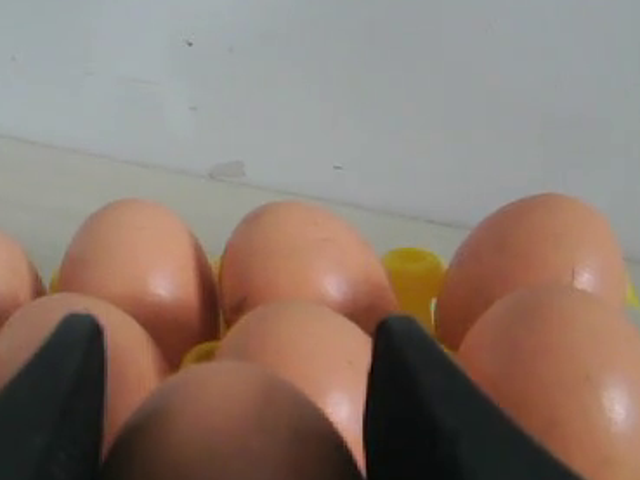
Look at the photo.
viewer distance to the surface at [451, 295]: 225 mm
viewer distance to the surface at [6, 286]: 223 mm
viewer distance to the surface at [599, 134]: 305 mm
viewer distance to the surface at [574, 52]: 294 mm
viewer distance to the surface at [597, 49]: 291 mm
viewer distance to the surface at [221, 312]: 220 mm
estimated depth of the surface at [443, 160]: 338 mm
